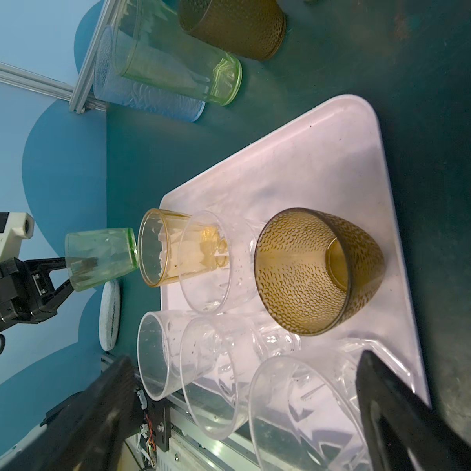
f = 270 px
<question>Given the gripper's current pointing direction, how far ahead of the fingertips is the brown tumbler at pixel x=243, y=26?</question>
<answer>9.6 inches</answer>
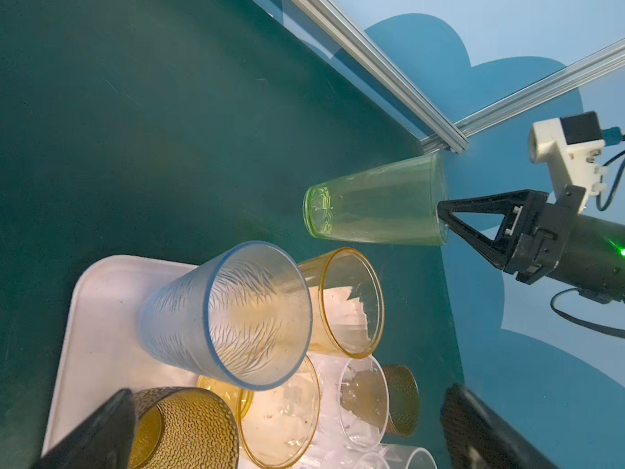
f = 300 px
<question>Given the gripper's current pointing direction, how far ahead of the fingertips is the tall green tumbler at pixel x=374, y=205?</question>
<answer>8.8 inches</answer>
